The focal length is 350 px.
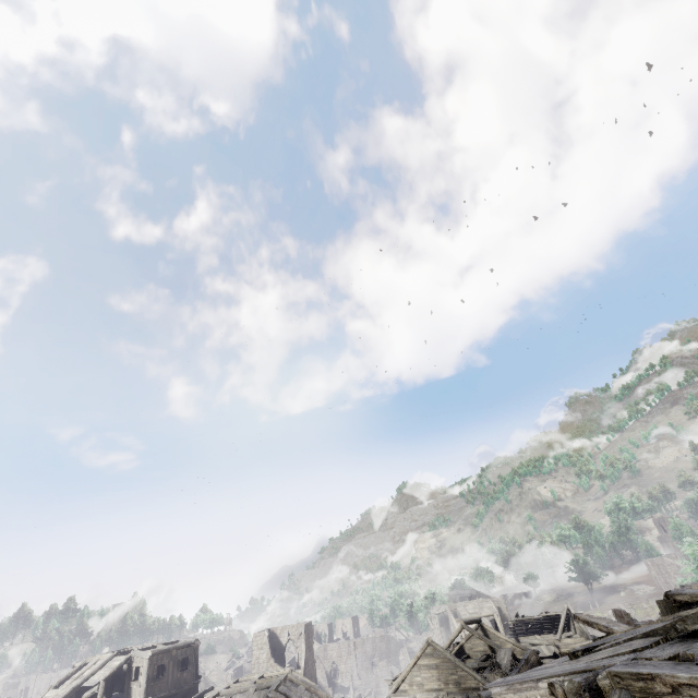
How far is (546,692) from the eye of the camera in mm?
4219

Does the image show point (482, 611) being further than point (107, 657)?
Yes

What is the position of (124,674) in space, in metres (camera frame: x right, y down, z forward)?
(-21.15, 30.72, 32.94)

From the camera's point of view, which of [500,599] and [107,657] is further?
[500,599]

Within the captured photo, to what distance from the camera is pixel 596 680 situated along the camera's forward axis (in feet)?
12.4

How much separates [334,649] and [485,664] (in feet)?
170

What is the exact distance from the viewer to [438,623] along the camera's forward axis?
56.7m

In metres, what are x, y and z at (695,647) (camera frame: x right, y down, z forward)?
(3.35, 2.89, 3.38)

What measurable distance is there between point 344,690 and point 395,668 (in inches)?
458

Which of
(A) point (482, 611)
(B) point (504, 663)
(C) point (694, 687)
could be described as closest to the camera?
(C) point (694, 687)

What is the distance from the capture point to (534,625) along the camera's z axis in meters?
46.5

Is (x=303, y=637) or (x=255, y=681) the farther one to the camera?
(x=303, y=637)

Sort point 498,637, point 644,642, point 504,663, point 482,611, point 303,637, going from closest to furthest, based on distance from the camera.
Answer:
point 644,642 < point 504,663 < point 498,637 < point 303,637 < point 482,611

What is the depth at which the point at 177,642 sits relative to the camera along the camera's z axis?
3359cm

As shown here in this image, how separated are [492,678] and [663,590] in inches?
2662

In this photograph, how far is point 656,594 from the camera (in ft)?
237

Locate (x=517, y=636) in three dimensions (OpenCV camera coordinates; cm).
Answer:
(2281, 3891, 4725)

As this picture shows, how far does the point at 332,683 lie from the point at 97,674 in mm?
56957

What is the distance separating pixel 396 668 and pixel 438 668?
46.5 m

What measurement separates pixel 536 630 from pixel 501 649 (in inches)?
827

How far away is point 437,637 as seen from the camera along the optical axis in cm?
5747

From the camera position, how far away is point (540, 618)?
4569 centimetres

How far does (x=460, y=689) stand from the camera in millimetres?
25859
